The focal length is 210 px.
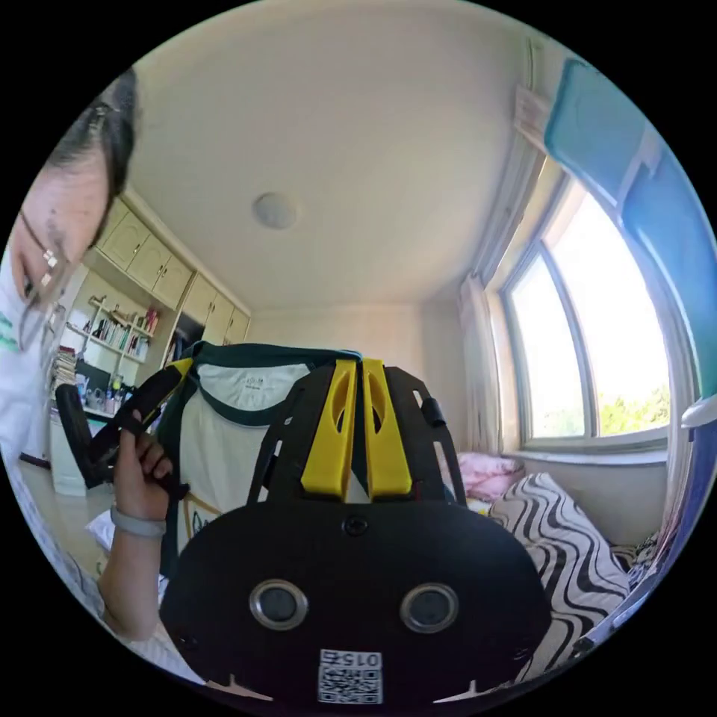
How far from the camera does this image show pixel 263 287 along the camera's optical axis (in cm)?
314.4

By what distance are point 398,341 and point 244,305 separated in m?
2.900

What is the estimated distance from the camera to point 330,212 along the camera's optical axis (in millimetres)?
1932

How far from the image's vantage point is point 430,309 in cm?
327.3

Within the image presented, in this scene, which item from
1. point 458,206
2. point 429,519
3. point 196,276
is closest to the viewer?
point 429,519

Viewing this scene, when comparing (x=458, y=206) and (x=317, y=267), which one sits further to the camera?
(x=317, y=267)

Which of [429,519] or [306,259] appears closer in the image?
[429,519]

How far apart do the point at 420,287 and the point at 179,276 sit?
3.620 metres

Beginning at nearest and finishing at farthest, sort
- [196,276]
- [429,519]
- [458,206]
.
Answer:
1. [429,519]
2. [458,206]
3. [196,276]

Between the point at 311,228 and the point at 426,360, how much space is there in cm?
233.7

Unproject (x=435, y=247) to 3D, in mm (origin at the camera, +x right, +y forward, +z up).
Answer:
(990, 2243, 1453)

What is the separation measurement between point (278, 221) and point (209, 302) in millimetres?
1756

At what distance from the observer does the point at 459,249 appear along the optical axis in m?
2.192

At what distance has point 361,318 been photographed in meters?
3.434

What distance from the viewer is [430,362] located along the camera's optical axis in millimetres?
2927

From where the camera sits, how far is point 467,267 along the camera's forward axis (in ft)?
8.001

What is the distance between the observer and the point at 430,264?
8.238 ft

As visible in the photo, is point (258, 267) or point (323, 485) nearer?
point (323, 485)

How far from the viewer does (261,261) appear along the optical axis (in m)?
2.634

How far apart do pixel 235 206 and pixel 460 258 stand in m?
2.836

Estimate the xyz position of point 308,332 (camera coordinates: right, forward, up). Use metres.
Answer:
(-0.800, 3.527, 0.569)

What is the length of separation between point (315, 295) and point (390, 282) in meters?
1.235

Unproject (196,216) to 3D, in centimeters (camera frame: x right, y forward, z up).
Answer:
(-198.4, 176.8, 186.7)
